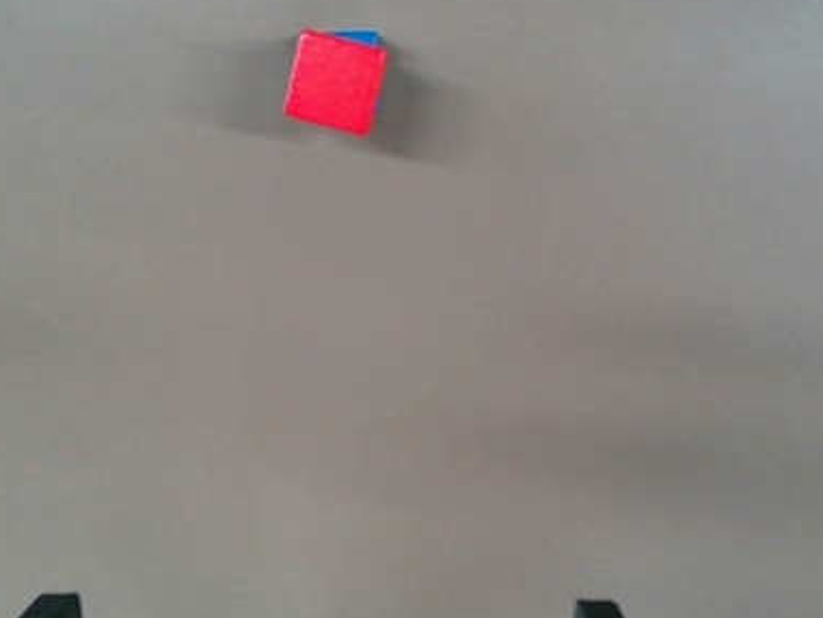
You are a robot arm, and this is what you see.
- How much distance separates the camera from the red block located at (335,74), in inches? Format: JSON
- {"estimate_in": 18.8}
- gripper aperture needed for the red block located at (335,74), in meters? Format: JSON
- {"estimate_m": 0.051}
